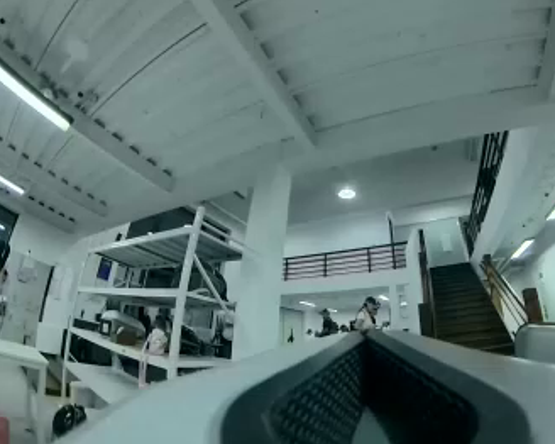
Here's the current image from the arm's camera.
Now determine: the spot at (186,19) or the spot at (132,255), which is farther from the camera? the spot at (132,255)
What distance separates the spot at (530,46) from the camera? about 0.97 meters
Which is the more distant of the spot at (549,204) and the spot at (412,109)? the spot at (549,204)
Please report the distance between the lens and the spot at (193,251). about 1.76 meters
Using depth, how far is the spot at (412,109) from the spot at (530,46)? about 1.07 meters
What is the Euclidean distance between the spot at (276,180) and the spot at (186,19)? about 1.44 meters
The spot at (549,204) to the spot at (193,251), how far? about 4.76 meters
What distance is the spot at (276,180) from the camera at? about 2.32 meters
